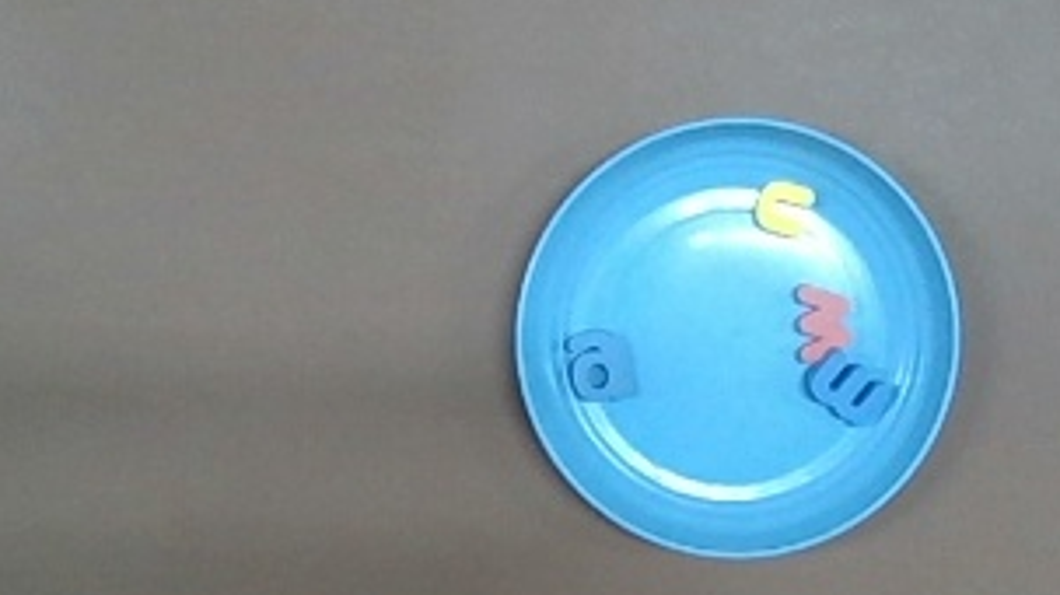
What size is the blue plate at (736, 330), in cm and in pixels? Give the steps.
True span ≈ 19.7 cm
Opposite edges: (516, 337), (956, 337)
Span in the image = 956 - 516 = 440 px
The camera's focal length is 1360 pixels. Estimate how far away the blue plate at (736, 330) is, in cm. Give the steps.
Distance from the camera = focal length * true span / span in the image = 1360 * 19.7 / 440 = 60.9 cm
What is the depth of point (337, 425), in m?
0.63
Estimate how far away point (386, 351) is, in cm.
62.7
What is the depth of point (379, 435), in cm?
63.2
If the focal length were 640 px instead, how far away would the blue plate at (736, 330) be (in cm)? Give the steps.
Distance from the camera = focal length * true span / span in the image = 640 * 19.7 / 440 = 28.7 cm
